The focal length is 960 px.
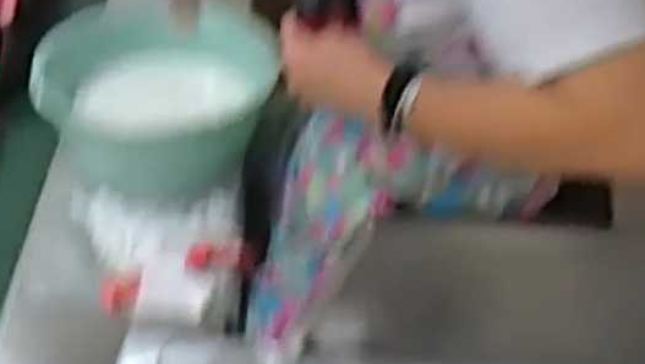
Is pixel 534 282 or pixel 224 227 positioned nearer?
pixel 534 282

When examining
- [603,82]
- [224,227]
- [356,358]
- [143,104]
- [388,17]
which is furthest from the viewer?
[143,104]

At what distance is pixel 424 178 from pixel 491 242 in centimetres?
14.1

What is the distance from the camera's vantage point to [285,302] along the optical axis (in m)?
1.05

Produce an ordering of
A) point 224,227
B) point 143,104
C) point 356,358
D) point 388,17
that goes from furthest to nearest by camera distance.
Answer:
point 143,104, point 224,227, point 356,358, point 388,17

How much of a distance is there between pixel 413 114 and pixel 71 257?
47.6 centimetres

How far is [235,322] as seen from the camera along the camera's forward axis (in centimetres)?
103.4

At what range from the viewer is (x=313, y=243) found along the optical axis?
3.377 ft

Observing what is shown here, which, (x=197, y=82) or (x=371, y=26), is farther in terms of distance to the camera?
(x=197, y=82)

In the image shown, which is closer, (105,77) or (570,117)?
(570,117)

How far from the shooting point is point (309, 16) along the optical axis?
2.888 ft

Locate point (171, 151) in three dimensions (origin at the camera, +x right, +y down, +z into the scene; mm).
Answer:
(-189, -39, 1196)

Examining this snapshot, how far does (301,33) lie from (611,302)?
416mm

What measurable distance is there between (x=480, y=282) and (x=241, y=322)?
25.7cm

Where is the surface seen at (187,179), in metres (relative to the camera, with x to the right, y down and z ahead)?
(-0.168, -0.003, 1.185)

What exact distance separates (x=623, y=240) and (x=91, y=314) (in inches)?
21.71

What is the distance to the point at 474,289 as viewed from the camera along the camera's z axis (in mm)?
1034

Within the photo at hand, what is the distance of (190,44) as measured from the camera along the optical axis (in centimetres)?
134.0

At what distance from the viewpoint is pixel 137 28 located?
1342 millimetres

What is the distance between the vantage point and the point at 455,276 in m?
1.03

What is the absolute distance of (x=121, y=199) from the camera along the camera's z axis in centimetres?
116.3

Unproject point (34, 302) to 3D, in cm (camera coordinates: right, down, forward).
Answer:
(-31.8, 13.3, 102.7)

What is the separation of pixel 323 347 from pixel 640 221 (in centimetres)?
33.8
